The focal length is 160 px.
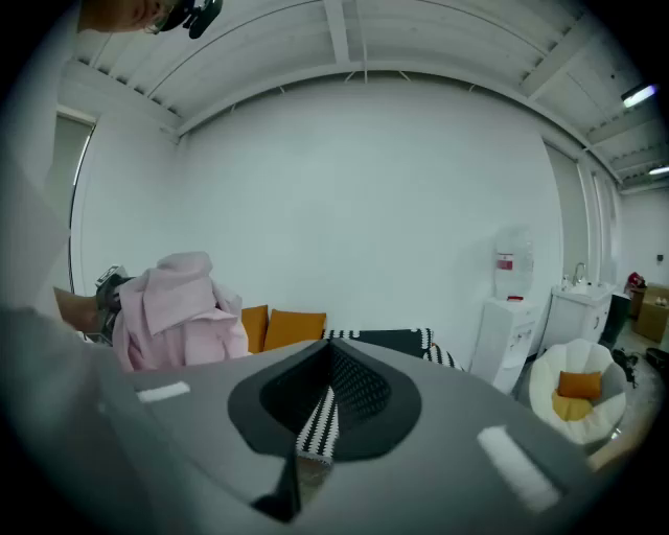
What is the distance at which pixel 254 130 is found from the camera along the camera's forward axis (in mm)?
1236

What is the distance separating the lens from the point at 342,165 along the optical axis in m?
1.149

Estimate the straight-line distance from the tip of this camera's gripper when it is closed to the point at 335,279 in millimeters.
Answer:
1116

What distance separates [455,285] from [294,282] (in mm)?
1316

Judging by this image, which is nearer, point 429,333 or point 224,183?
point 429,333

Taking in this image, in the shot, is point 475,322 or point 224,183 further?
point 224,183

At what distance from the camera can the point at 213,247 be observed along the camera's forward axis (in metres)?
1.368

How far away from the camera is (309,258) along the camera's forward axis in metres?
1.237

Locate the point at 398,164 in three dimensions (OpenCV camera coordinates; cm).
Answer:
(52.4, -80.8, 108.1)

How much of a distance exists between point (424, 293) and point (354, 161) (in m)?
1.189

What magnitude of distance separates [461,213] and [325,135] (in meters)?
1.316

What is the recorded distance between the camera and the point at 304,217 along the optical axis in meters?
1.223

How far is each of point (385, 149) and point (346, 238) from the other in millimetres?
813

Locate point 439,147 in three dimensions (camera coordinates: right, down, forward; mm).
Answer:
(906, -1005, 1005)

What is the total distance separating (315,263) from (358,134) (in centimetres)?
116.2

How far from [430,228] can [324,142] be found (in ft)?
3.693

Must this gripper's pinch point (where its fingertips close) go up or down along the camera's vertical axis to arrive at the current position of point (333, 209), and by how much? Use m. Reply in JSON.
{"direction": "up", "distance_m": 0.491}

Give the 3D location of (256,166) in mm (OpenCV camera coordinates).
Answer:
(-719, -933, 1258)

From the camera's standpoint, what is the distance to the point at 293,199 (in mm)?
1228

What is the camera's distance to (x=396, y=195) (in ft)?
3.635

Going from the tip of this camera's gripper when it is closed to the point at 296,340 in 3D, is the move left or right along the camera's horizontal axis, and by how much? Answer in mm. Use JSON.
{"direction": "left", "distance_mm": 265}

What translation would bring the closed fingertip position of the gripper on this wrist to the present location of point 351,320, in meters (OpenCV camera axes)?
(0.157, 0.386, 1.117)

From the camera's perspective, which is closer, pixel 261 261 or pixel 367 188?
pixel 367 188

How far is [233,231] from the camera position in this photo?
4.344 feet

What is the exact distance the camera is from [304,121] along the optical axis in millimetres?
1164
